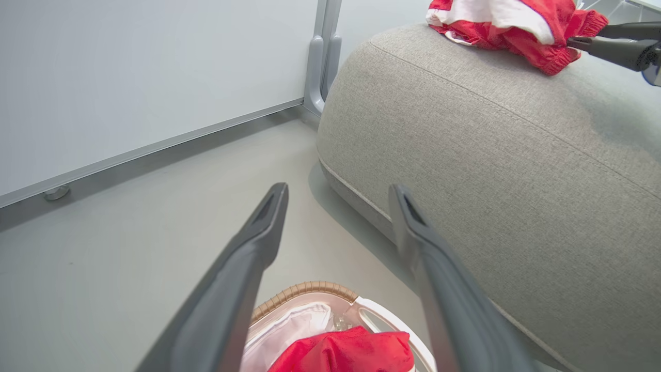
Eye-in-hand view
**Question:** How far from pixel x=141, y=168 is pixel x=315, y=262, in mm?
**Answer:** 407

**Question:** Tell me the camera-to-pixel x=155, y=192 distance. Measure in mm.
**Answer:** 474

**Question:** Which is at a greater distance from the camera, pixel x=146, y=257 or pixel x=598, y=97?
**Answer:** pixel x=146, y=257

